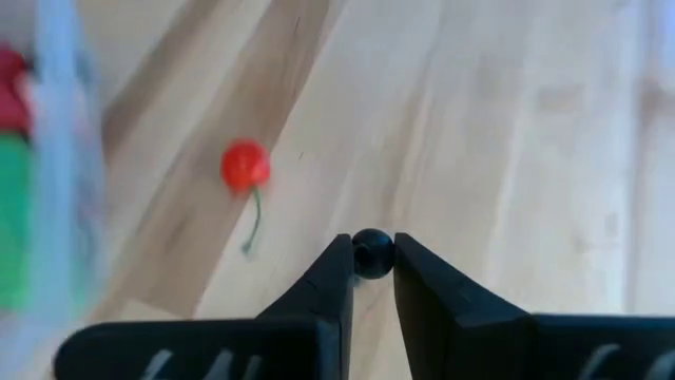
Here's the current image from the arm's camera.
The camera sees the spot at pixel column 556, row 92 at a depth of 23.0 centimeters.
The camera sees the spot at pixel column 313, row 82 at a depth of 20.1 centimeters.
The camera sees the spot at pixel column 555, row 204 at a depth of 20.5 centimeters.
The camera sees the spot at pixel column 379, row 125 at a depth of 20.0 centimeters.
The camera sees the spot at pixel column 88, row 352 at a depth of 3.5 centimeters.
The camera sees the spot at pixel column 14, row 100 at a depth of 13.9 centimeters.
